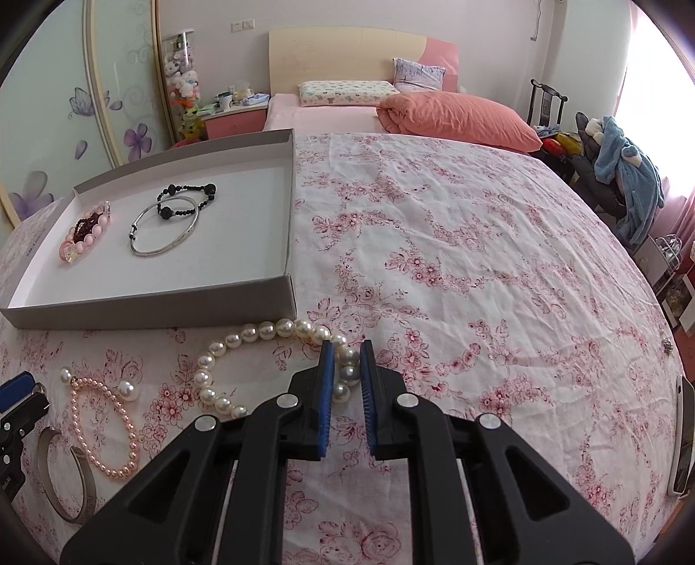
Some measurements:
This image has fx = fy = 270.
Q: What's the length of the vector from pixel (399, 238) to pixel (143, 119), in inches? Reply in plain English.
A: The straight-line distance between pixel (399, 238) and pixel (143, 119) is 80.8 inches.
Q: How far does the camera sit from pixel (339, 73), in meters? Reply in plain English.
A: From the viewpoint of this photo, pixel (339, 73) is 1.544 meters away.
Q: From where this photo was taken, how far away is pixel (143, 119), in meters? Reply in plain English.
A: The camera sees pixel (143, 119) at a depth of 1.180 meters.
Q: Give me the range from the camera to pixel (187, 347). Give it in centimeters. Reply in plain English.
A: Pixel (187, 347) has a depth from the camera of 12.5 centimeters.
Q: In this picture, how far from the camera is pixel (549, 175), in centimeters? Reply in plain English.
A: Seen from the camera, pixel (549, 175) lies at a depth of 32.1 centimeters.
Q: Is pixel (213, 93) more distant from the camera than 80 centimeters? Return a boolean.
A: true
